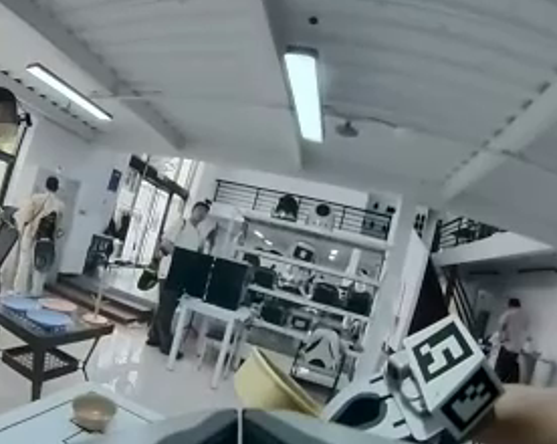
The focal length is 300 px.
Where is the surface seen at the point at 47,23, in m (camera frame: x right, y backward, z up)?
(-1.900, -2.001, 1.809)

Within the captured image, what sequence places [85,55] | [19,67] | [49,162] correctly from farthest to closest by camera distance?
[49,162] → [19,67] → [85,55]

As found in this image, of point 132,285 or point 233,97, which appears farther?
point 132,285

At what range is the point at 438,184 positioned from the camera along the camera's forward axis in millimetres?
4037

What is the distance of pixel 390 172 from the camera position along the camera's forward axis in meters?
4.102

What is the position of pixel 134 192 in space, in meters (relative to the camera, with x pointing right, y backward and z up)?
(-2.199, -4.392, 0.494)

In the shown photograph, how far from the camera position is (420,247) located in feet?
19.054

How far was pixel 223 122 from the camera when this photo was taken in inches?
147.37

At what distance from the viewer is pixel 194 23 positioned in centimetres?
212.3

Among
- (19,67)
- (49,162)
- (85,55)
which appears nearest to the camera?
(85,55)

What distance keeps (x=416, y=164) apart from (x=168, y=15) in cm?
306.6

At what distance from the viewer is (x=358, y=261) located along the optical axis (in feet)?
13.028

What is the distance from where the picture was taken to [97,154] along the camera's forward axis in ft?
14.264

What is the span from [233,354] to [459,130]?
128.72 inches

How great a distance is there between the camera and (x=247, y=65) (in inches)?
100.82

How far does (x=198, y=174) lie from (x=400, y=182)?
9.435 ft

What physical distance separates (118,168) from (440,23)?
451.9 cm

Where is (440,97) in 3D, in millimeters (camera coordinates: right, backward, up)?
(1336, -2372, 1033)

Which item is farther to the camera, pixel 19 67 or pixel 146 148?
pixel 146 148

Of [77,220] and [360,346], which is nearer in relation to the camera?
[360,346]

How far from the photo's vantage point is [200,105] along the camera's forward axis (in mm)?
3427

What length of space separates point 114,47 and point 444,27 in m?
2.692

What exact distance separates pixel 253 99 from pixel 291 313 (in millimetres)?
2473
